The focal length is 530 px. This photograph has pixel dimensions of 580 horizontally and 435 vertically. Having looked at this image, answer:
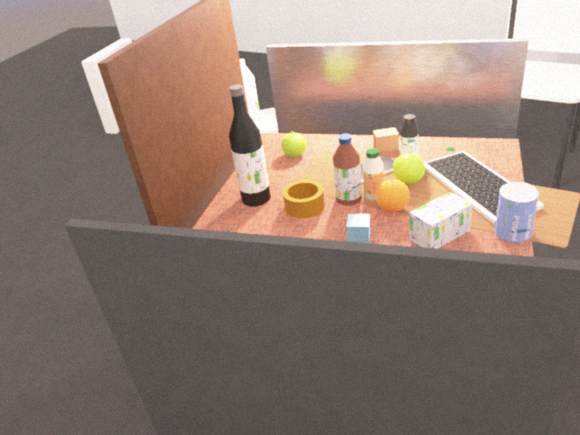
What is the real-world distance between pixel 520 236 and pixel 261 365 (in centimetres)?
59.0

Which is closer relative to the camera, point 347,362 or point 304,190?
point 347,362

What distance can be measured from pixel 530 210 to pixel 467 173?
28.7 cm

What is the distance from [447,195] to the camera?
1141mm

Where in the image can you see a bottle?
(372, 173)

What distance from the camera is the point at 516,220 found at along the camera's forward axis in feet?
3.471

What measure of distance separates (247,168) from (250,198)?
86 millimetres

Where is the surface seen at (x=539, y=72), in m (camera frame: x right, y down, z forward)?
(1.205, -0.698, 2.512)

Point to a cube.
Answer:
(358, 227)

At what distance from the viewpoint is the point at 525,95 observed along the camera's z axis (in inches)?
92.61

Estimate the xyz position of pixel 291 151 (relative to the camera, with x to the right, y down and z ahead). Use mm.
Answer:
(4, -186, 1486)

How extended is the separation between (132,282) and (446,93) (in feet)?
3.765

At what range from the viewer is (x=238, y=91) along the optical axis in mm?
1183

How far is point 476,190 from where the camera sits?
124.0cm

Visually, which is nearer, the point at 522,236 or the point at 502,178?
the point at 522,236

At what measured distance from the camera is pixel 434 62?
157.7 centimetres

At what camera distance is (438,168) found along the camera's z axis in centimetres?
134.5

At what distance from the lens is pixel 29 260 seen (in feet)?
8.287
